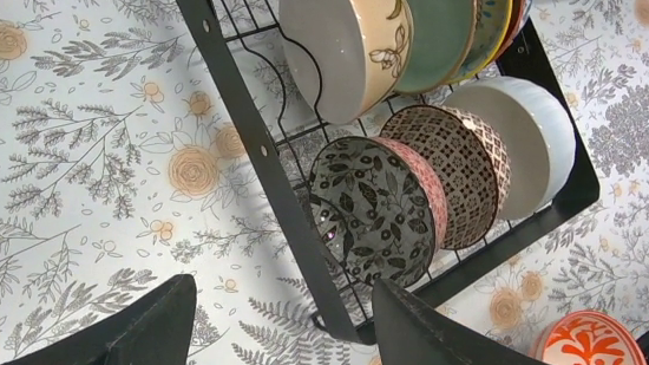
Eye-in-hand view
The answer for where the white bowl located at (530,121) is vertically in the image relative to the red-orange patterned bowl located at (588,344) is up.
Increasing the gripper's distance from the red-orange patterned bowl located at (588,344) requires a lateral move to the left.
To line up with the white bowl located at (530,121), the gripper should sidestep right.
